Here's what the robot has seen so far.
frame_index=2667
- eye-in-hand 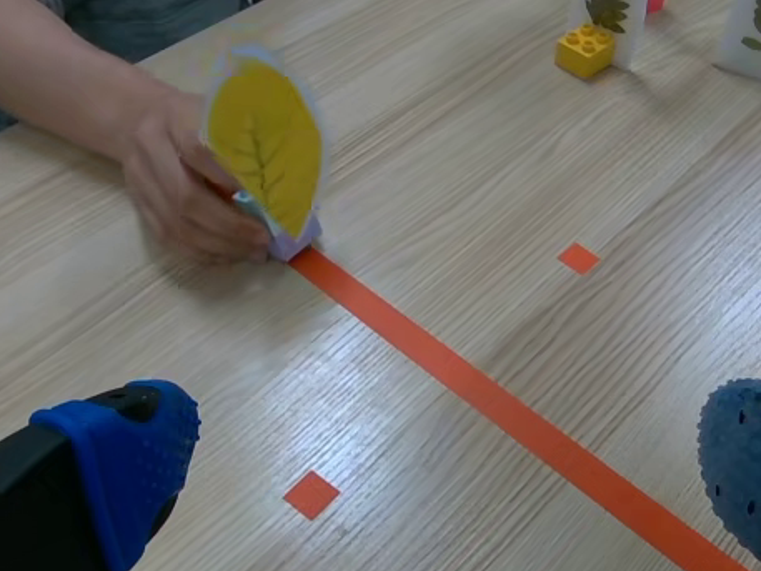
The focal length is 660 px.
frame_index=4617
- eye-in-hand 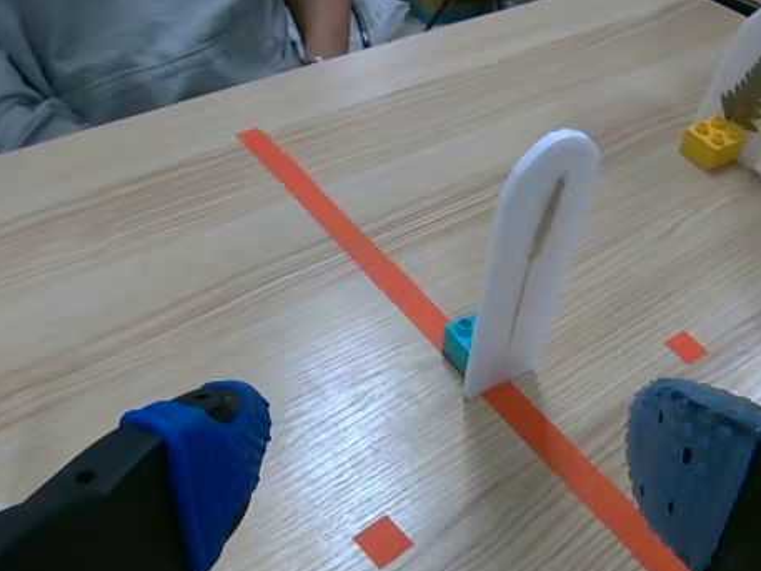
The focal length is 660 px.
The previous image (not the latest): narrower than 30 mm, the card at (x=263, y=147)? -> no
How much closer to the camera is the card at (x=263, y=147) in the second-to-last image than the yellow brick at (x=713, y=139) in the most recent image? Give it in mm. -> 171 mm
